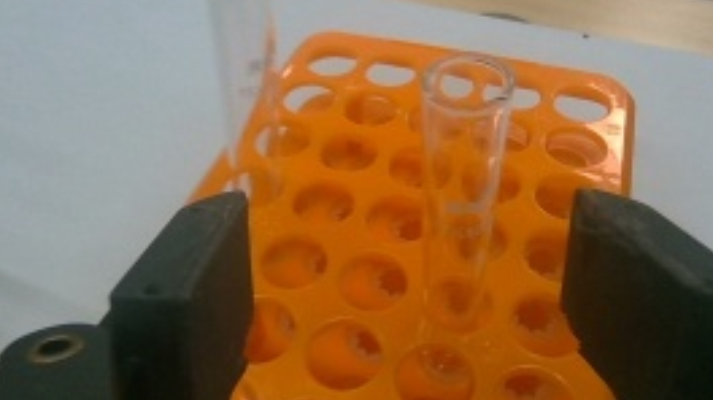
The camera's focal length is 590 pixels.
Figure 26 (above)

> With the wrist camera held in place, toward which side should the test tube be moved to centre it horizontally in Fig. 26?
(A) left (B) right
A
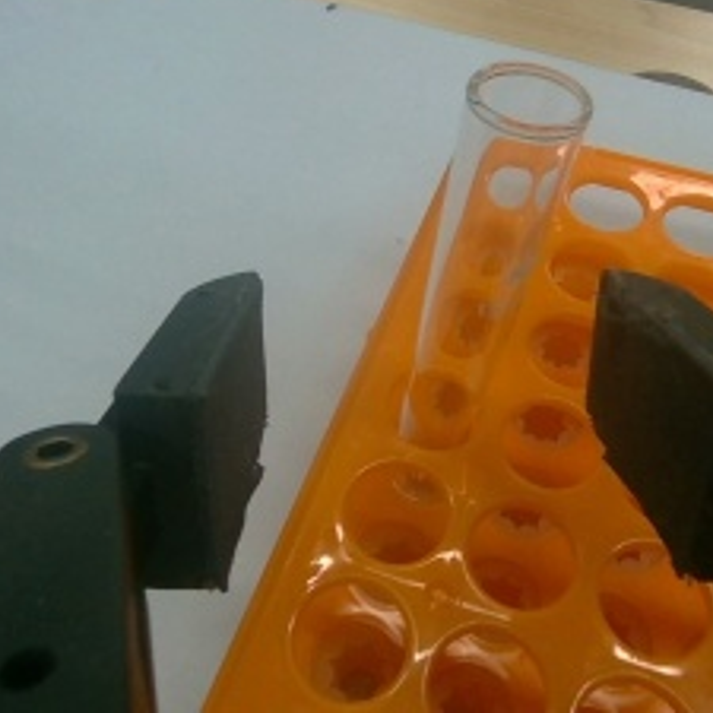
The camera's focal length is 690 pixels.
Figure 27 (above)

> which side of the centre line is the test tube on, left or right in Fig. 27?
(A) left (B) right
B
